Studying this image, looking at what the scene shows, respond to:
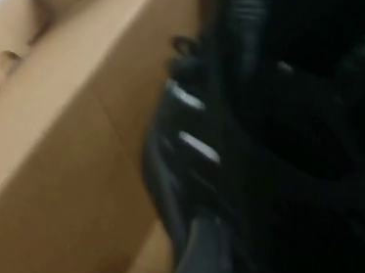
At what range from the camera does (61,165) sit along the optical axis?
1.000 ft

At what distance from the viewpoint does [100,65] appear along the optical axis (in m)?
0.319

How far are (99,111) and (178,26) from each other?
8.4 centimetres

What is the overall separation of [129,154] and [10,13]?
20.4 centimetres

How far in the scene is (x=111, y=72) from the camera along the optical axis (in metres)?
0.326

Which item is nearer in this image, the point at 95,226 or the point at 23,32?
the point at 95,226

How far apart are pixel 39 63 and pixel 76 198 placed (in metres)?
0.138

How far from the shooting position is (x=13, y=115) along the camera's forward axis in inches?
14.22

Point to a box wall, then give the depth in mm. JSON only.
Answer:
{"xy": [54, 140], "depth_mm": 299}

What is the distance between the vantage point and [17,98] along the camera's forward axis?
387 millimetres

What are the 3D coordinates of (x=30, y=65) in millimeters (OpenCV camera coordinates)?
(-113, -53, 441)

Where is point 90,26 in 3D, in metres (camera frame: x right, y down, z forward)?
(-0.059, -0.072, 0.384)

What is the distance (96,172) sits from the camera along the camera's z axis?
0.329m

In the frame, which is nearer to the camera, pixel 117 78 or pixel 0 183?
pixel 0 183

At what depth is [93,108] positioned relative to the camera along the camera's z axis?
318 mm

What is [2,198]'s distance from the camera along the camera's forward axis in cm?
27.8

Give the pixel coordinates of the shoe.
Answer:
(329, 91)

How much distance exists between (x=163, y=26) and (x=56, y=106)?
89mm

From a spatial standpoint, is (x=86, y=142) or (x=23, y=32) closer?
(x=86, y=142)
